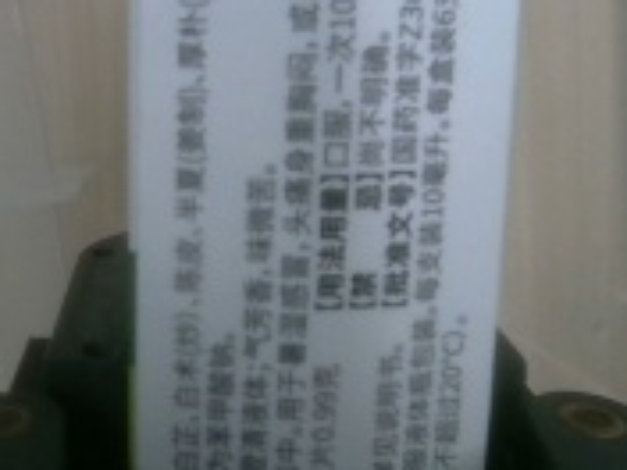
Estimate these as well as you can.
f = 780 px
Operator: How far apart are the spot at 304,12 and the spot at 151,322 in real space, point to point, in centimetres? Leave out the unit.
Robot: 2.8
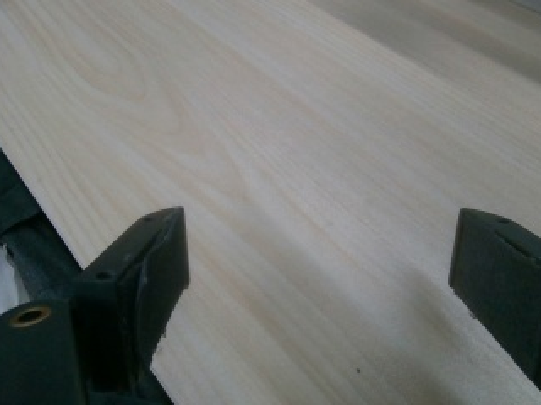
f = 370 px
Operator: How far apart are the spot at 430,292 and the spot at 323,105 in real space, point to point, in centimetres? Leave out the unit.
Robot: 8.6
